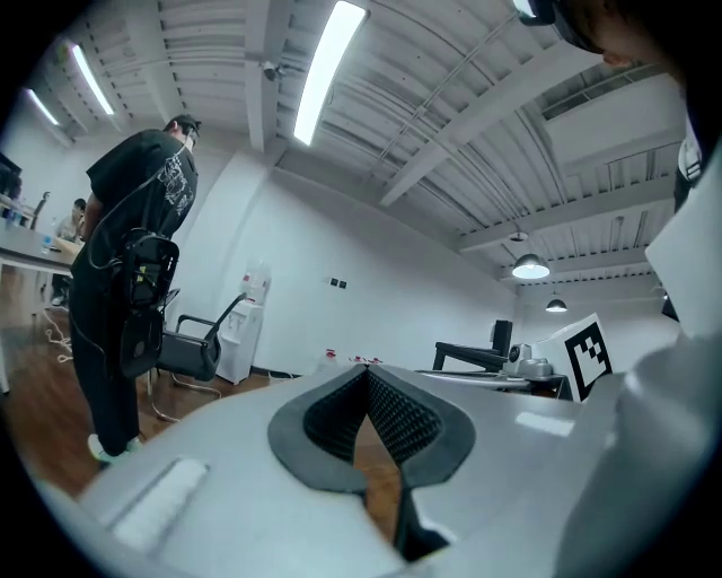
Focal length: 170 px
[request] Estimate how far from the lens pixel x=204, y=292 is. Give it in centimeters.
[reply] That's 131.7 centimeters.
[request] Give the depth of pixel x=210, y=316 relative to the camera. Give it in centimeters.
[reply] 134.0 centimeters, roughly.
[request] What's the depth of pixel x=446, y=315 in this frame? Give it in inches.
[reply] Around 102.6 inches.
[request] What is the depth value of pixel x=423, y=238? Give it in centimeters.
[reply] Looks like 252.8 centimeters.
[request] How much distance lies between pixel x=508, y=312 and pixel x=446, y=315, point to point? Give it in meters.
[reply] Looks like 2.464 meters.
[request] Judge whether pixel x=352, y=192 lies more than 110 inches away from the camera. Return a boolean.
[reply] False
